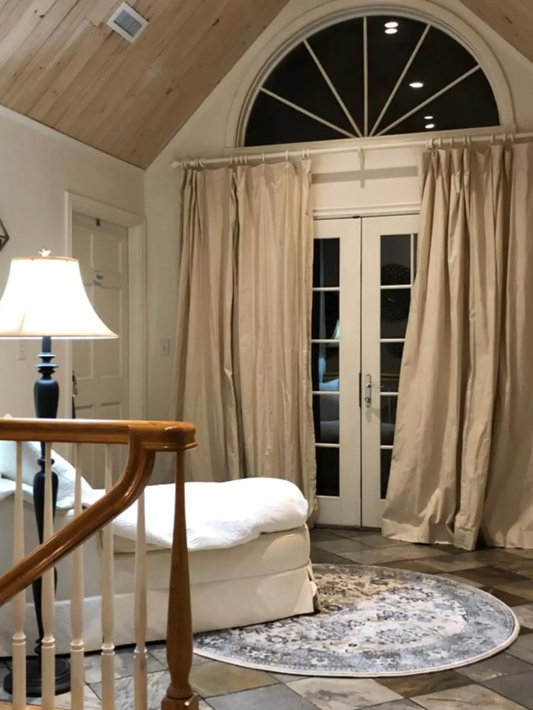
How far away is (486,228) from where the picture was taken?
16.6ft

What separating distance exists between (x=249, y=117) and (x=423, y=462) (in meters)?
2.57

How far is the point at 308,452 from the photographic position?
536cm

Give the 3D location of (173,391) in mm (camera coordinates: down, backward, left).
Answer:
(243, -5595, 624)

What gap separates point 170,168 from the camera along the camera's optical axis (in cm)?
579

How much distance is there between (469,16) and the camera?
17.2ft

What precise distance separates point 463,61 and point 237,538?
11.5 feet

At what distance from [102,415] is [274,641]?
248 cm

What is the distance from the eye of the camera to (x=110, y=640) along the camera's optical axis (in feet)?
7.59

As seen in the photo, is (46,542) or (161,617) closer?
(46,542)

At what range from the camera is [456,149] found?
16.9 feet

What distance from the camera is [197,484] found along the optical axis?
3939 millimetres

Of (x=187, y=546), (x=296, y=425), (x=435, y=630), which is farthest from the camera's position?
(x=296, y=425)

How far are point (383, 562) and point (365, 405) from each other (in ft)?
3.85

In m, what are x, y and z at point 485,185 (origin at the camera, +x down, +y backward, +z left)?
(-1.02, -5.09, -1.31)

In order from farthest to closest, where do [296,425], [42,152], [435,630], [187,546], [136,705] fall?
[296,425], [42,152], [435,630], [187,546], [136,705]

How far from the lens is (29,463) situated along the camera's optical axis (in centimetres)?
352

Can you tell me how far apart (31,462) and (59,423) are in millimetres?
1221

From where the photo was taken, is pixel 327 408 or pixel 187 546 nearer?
pixel 187 546

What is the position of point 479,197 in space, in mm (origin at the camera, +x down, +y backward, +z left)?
(-945, -5104, -1277)

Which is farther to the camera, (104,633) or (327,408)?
(327,408)

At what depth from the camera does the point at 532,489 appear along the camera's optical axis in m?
4.97

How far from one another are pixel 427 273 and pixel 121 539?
270 cm
